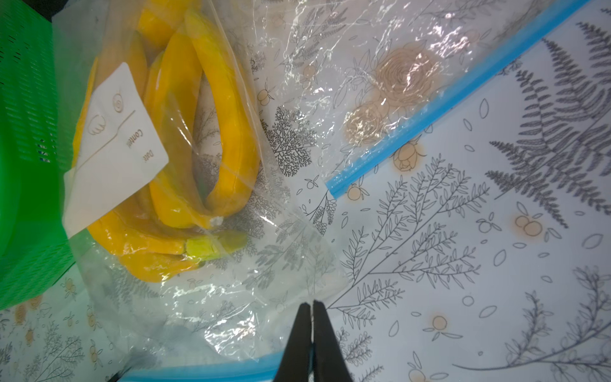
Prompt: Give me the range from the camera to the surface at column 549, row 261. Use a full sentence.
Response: The surface at column 549, row 261 sits 5.0 in from the camera.

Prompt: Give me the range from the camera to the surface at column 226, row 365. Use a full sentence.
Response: The surface at column 226, row 365 sits 7.5 in from the camera.

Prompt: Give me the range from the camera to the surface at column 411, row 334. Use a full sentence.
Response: The surface at column 411, row 334 sits 5.7 in from the camera.

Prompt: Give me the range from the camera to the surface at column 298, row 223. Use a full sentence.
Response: The surface at column 298, row 223 sits 7.1 in from the camera.

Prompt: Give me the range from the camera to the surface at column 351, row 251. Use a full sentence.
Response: The surface at column 351, row 251 sits 6.4 in from the camera.

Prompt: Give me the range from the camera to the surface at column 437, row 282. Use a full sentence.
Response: The surface at column 437, row 282 sits 5.7 in from the camera.

